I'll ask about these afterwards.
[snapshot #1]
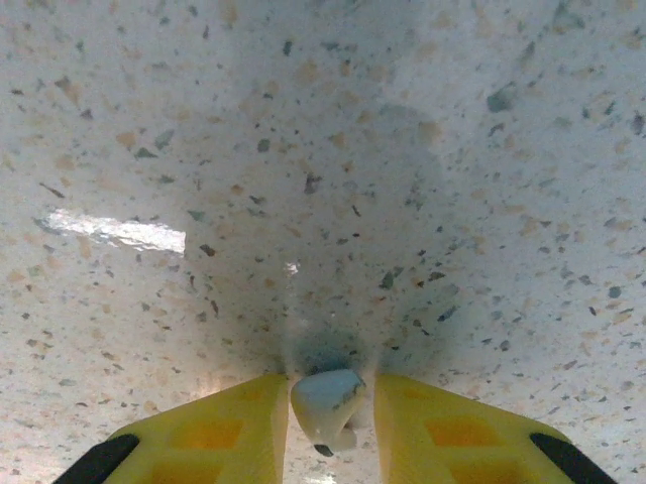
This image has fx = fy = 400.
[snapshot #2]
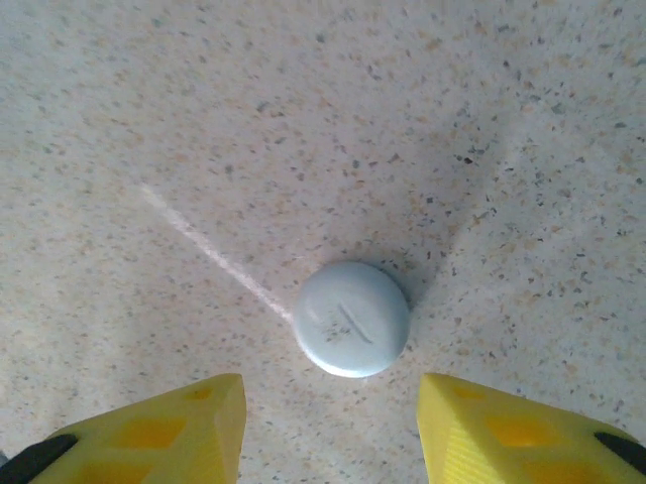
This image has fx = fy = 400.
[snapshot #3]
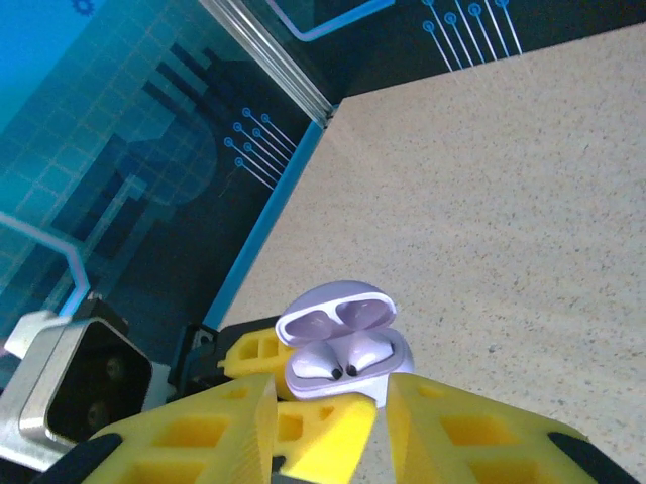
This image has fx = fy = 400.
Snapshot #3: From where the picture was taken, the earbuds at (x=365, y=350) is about 142 mm away.
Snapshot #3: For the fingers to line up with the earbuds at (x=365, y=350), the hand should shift 13 mm right.
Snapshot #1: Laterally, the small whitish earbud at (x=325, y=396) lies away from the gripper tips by 1 mm left.
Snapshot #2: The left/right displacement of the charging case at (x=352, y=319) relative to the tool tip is 9 mm right.
